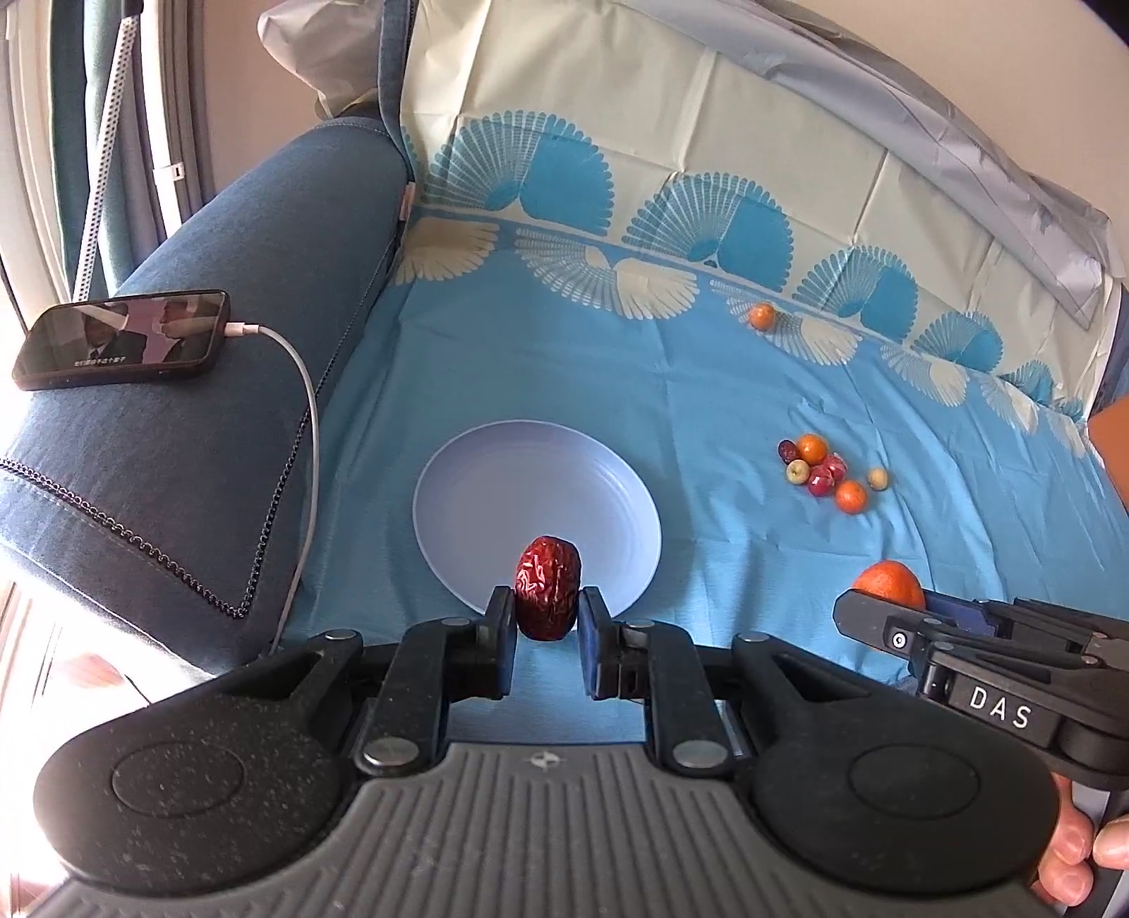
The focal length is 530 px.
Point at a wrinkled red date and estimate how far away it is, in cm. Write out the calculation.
Pixel: (547, 578)
Opposite edges: (542, 639), (550, 536)
Apparent span = √((550 − 542)² + (639 − 536)²) = 103 px
True span ≈ 2.9 cm
Distance = focal length × true span / apparent span = 530 × 2.9 / 103 = 14.9 cm
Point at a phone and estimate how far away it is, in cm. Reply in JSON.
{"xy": [154, 336], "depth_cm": 25.1}
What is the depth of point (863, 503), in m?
0.503
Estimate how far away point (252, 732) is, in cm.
5.8
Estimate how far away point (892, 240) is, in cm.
68.1
